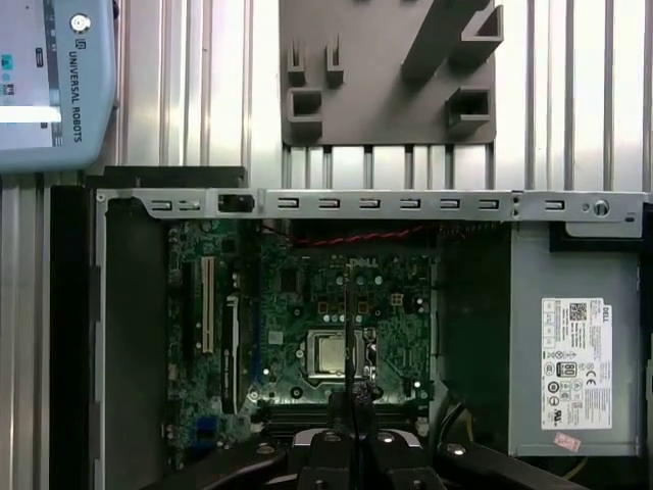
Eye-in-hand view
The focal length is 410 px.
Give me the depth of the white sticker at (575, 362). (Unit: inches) 9.3 in
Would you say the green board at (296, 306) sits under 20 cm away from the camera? no
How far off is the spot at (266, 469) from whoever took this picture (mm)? 100 mm
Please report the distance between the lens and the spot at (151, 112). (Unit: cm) 38.8 cm
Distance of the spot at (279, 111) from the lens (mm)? 390 mm
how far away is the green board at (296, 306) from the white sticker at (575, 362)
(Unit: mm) 224 mm
